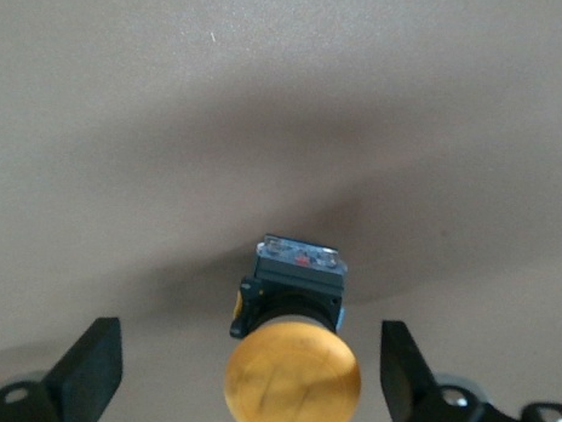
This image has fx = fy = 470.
Q: Horizontal alignment with the yellow button at column 292, row 387 requires moving which way, left or right? Reply in plain English.
A: Right, judging by the image.
Q: Along the viewing direction, how far away is the yellow button at column 292, row 387? [m] Reply in plain English.
A: Around 0.127 metres.
